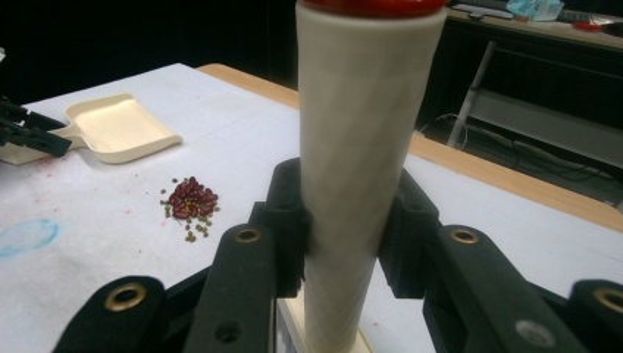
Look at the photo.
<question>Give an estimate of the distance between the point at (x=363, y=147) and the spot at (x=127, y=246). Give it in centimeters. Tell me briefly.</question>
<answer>Around 30.3 cm, point to point.</answer>
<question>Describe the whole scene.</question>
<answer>A dark gripper grasps an upright off-white handle with a red top over a table covered in white. A small heap of dark red and greenish beans lies on the table, with a cream dustpan beyond it at the left. The background is dark, with another table and some cables at the right.</answer>
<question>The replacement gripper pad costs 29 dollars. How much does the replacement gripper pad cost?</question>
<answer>29 dollars</answer>
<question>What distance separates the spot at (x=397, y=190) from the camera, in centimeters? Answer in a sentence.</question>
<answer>The depth is 8.5 cm.</answer>
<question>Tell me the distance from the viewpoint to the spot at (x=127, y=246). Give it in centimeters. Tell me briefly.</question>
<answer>Around 29.7 cm.</answer>
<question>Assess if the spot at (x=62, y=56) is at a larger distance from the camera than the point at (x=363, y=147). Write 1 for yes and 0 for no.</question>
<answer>1</answer>
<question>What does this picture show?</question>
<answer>A black robotic gripper holds a pale, textured handle above a white-covered table, with a small pile of beans and a dustpan nearby.</answer>
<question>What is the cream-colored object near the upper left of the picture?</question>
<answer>A dustpan</answer>
